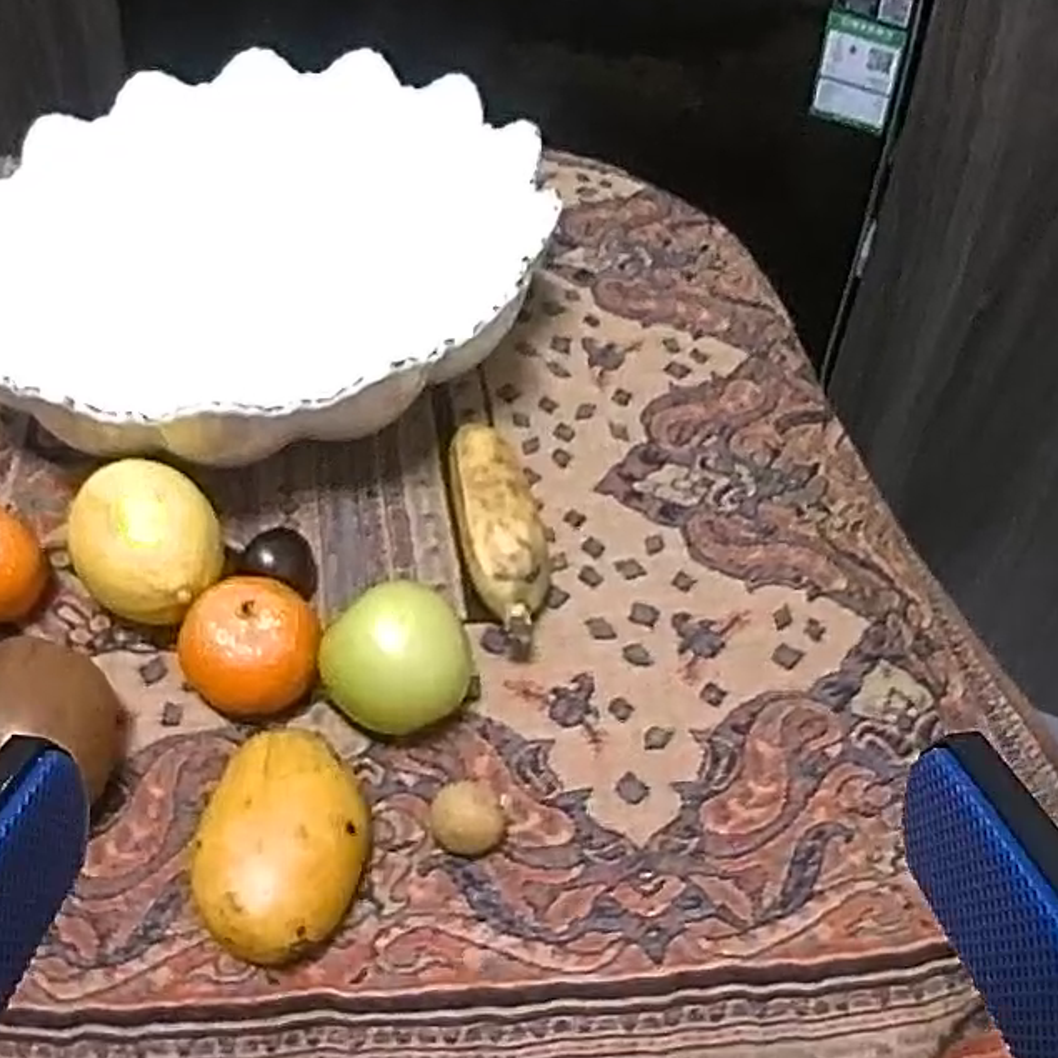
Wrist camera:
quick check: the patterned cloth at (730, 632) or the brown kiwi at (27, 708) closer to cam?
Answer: brown kiwi
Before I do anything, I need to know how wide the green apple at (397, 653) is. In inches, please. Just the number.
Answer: 2.0
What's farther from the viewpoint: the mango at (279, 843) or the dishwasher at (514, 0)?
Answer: dishwasher
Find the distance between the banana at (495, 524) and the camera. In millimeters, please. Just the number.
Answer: 365
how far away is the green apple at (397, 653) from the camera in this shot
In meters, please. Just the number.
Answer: 0.311
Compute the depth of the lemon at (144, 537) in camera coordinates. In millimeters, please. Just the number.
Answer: 330
